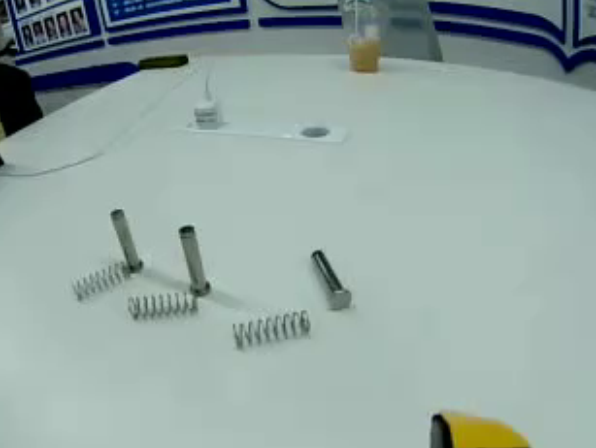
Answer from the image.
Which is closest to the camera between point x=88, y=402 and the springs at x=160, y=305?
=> point x=88, y=402
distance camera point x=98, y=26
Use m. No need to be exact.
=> 2.59 m
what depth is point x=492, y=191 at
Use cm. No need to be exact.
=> 42 cm
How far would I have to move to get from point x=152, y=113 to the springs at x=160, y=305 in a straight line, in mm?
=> 545 mm
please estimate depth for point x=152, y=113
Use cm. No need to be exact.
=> 73 cm
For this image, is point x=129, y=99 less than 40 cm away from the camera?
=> no
